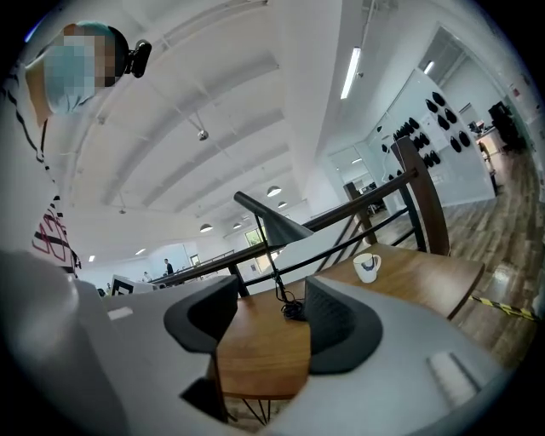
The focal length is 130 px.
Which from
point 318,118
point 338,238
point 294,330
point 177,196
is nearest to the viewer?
point 294,330

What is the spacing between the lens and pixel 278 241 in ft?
1.436

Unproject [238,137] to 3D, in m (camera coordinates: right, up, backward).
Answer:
(-0.860, 2.121, -3.201)

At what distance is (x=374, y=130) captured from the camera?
8.210 ft

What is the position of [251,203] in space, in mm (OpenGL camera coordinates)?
(-72, 41, -500)

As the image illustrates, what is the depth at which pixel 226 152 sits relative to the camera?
3.492 metres

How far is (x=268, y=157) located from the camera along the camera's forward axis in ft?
15.150

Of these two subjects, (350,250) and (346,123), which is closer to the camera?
(350,250)

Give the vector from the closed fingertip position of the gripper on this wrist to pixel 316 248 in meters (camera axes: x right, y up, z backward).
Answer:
(0.841, -0.558, -2.105)

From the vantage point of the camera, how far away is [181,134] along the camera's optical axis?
227.0cm

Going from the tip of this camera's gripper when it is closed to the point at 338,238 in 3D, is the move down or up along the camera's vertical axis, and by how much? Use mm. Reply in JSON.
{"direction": "down", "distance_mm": 370}

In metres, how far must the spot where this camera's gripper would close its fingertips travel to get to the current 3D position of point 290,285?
0.716

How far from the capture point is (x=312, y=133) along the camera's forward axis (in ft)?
7.304

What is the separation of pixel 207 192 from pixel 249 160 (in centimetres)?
212.2

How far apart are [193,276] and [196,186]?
4212 mm

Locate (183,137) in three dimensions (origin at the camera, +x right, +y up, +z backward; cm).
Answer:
(-197.6, 175.7, -236.2)

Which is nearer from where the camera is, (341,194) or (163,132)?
(163,132)

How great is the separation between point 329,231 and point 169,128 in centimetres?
377.6

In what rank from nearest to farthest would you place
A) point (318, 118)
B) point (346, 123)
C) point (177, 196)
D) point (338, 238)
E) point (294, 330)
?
point (294, 330), point (318, 118), point (338, 238), point (346, 123), point (177, 196)

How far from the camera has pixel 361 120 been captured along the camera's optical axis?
258.5 cm

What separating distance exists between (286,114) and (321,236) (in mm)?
3245

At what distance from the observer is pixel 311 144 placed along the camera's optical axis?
2590 mm

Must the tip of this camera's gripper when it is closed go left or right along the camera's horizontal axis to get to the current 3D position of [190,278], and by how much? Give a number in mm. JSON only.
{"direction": "left", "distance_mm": 674}

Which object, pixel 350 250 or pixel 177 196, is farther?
pixel 177 196

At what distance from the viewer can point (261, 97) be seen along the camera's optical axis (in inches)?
89.48

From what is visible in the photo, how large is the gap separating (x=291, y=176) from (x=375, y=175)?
357.7 cm

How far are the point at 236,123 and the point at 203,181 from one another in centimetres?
242.9
